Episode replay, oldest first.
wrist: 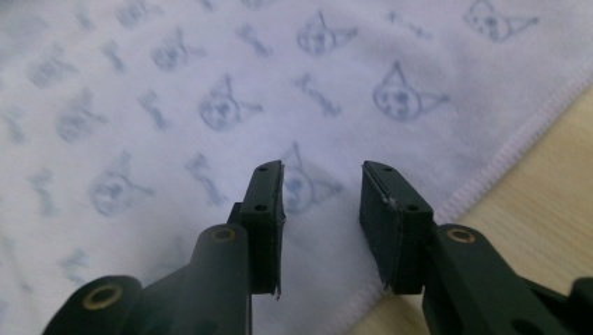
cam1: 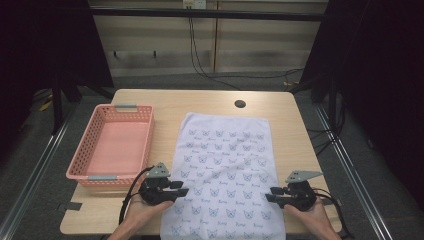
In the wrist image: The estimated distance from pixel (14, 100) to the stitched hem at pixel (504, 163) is 0.27 meters.
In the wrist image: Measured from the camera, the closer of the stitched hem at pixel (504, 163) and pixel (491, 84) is the stitched hem at pixel (504, 163).
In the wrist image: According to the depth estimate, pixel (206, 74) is 0.17 meters from the camera.
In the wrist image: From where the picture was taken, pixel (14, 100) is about 0.19 meters away.
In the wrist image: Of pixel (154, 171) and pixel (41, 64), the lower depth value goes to pixel (154, 171).
